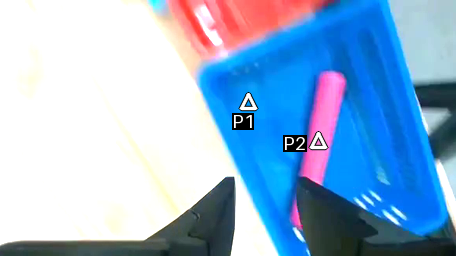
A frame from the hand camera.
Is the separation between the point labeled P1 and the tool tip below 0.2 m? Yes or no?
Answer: yes
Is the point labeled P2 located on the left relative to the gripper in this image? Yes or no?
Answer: no
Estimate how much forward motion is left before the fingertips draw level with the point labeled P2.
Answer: ~0.082 m
